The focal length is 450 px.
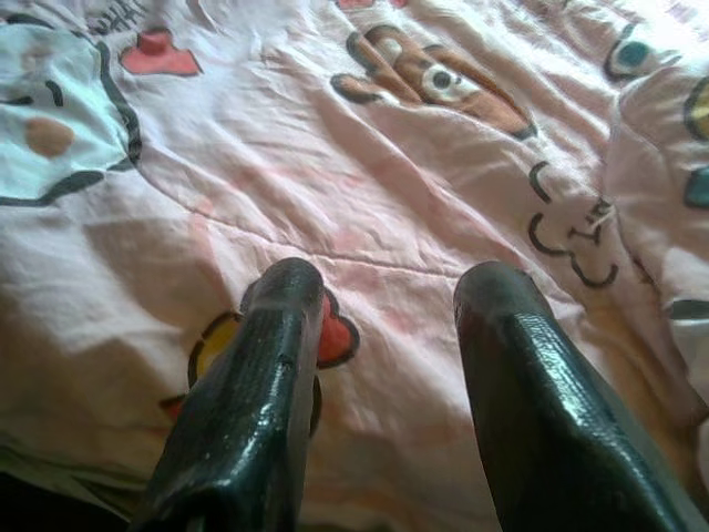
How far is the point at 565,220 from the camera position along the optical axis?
27.7 cm

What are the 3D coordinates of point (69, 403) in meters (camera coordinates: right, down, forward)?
(-0.138, 0.067, 0.216)

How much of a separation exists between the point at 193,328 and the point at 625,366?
0.738 feet

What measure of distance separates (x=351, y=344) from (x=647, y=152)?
205 millimetres

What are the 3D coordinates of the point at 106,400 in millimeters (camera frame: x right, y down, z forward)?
(-118, 65, 213)

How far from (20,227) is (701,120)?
36.4cm

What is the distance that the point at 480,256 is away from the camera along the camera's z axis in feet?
0.871

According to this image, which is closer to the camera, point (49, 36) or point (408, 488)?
point (408, 488)

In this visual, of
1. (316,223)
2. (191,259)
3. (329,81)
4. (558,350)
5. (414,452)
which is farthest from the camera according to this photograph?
(329,81)

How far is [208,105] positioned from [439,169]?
18.0 cm

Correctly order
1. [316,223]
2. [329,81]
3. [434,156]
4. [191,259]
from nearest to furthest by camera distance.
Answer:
[191,259] < [316,223] < [434,156] < [329,81]

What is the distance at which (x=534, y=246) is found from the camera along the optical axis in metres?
0.275

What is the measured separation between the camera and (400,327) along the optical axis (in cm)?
22.6

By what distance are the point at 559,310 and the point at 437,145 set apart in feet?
0.477

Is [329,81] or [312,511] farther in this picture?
[329,81]

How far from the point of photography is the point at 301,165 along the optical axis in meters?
0.303

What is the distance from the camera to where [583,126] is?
0.385 metres

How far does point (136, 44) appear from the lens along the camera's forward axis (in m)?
0.363

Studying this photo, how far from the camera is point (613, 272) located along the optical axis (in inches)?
9.77

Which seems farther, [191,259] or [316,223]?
[316,223]

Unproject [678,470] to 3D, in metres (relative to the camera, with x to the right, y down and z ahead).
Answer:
(0.158, 0.099, 0.213)

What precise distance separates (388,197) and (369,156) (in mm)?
43

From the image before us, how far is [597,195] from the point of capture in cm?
27.1
